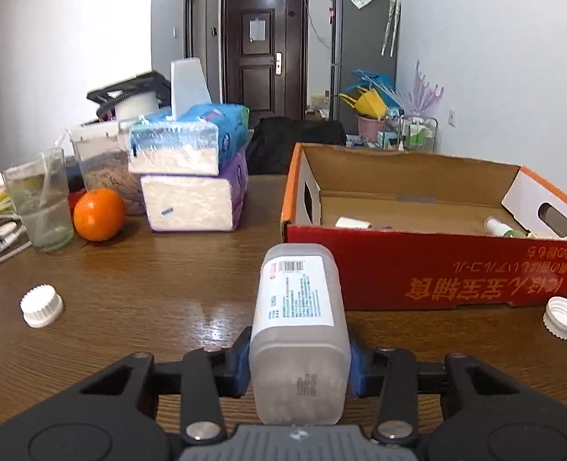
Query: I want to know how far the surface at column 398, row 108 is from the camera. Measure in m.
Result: 2.10
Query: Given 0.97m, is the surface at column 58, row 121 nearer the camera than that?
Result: No
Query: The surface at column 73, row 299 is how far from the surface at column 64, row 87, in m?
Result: 3.00
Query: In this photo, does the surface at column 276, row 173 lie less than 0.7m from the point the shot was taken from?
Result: No
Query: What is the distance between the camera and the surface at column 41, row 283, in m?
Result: 0.27
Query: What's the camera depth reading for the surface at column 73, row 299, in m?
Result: 0.25
